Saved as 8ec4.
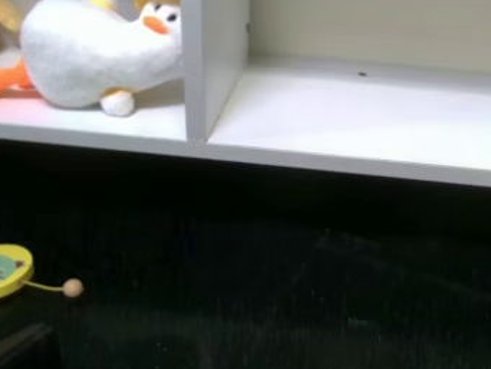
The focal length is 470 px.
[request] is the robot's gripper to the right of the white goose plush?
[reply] Yes.
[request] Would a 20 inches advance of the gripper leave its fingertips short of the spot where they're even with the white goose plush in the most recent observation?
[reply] No.
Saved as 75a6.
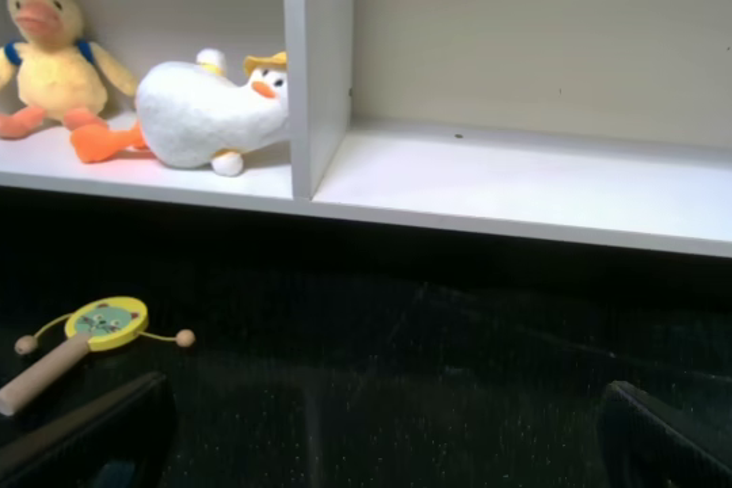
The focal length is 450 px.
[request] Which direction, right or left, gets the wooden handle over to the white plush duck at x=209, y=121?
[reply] Right.
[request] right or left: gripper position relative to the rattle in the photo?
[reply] Right.
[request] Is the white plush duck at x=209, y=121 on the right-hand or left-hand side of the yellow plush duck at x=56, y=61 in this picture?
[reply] Right.
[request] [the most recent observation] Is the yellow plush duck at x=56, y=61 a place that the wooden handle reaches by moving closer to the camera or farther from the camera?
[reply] Farther.
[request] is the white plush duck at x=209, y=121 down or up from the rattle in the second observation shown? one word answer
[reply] Up.
